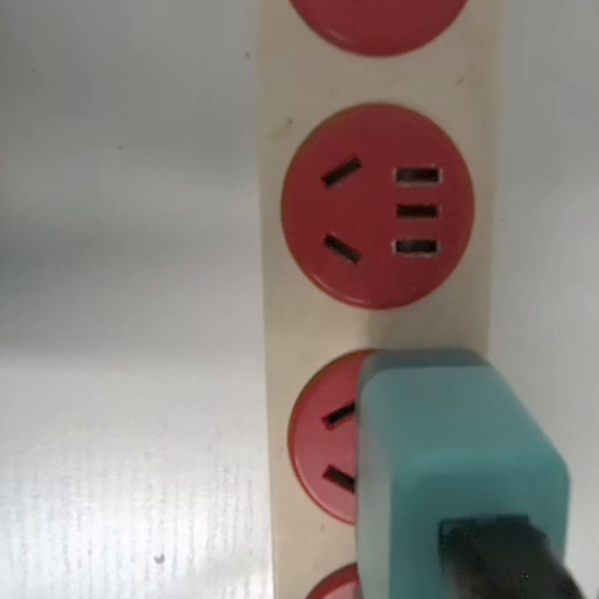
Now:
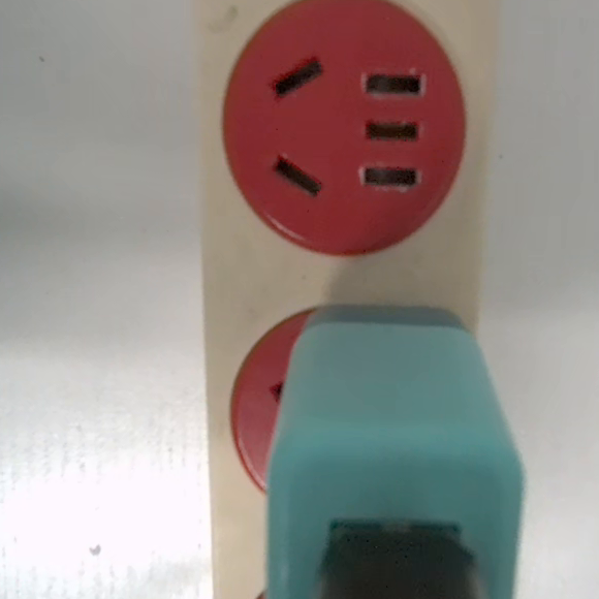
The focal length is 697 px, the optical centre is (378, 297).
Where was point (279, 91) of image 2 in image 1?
[327, 182]
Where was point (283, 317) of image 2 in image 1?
[331, 359]
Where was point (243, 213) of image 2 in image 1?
[298, 278]
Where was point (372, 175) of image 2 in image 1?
[401, 246]
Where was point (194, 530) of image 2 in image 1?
[244, 538]
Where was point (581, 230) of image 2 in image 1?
[568, 276]
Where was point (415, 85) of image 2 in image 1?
[434, 175]
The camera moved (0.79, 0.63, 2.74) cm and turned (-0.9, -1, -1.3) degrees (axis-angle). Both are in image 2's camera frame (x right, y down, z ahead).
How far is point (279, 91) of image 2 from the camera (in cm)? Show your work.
Match in image 1: (327, 182)
Lens distortion: small, but non-square pixels can throw off triangulation
Depth by eye ≈ 10.7 cm
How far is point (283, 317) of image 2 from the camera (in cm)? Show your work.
Match in image 1: (331, 359)
Lens distortion: small
With the camera's turn undone = (331, 359) rotated by (0.9, 1, 1.3) degrees = (342, 347)
Parallax in x = 342 - 283 = 59 px
Pixels from centre = 342 - 378 = -36 px
Depth = (focal length · move right - pixels from centre · move ahead) / parallax = (697 · 0.79 - (-36) · 2.74) / 59 = (550.63 - (-98.64)) / 59 = 649.27 / 59 = 11.0 cm
